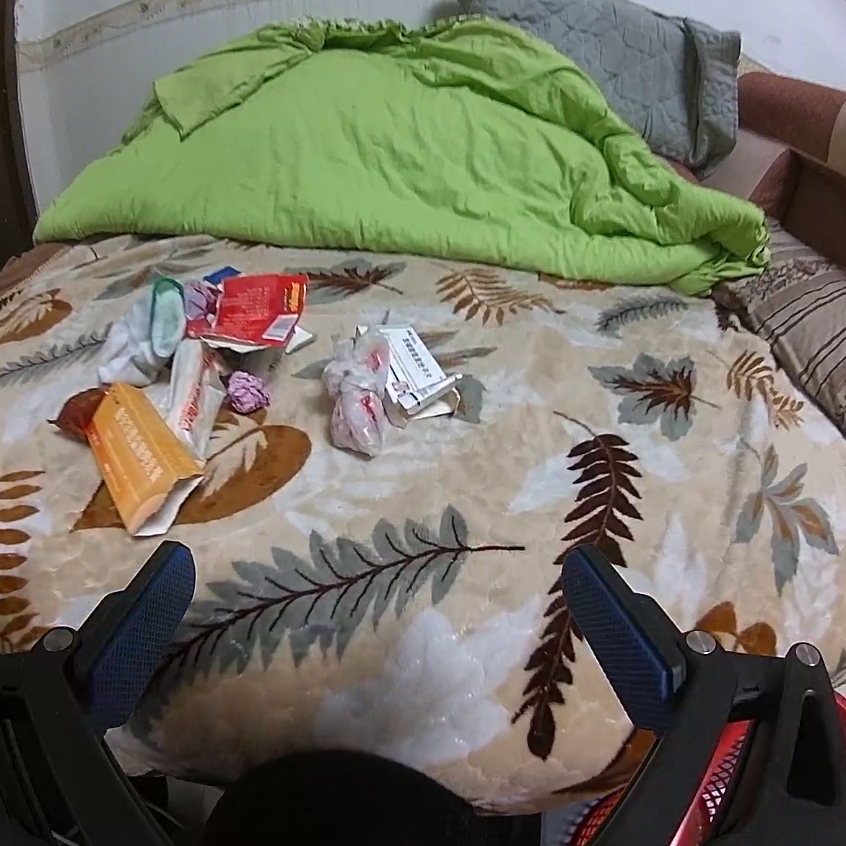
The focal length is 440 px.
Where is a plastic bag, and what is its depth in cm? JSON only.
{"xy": [356, 376], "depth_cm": 29.0}
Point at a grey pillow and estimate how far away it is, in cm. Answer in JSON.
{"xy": [653, 92], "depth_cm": 59.4}
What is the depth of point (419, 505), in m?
0.26
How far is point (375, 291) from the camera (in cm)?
48.1
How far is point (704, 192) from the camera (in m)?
0.47
